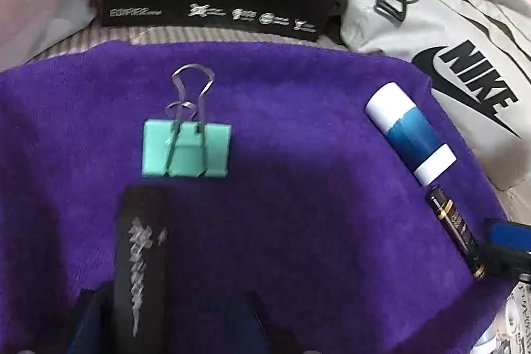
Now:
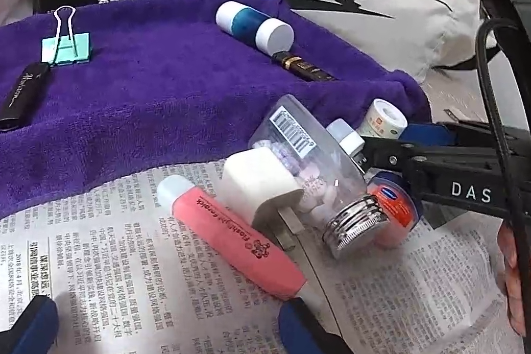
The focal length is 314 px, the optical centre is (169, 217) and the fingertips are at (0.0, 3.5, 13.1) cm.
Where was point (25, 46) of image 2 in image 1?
[98, 111]
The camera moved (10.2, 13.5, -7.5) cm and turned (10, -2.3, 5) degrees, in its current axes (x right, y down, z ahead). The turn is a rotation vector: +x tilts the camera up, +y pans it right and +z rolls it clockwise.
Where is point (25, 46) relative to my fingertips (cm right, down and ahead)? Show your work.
Match in image 1: (98, 111)
Lens distortion: too large to triangulate
Depth by eye ≈ 24.0 cm
Right of the camera ≈ -13.5 cm
Down from the camera ≈ -16.0 cm
Offset = (right, down, depth) - fingertips = (-13.5, -16.0, 24.0) - (0.0, 3.5, 13.1) = (-13.5, -19.5, 10.9) cm
Is that point where the fingertips would close? no
